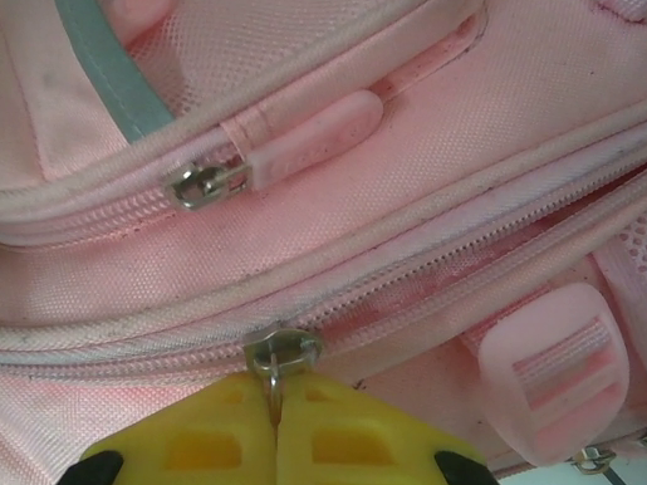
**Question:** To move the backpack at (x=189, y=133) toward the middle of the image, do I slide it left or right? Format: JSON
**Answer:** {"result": "right"}

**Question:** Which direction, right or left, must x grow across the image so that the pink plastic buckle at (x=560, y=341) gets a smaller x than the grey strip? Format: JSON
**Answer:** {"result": "left"}

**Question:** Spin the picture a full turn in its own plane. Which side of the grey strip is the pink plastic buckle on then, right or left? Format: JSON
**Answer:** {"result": "right"}

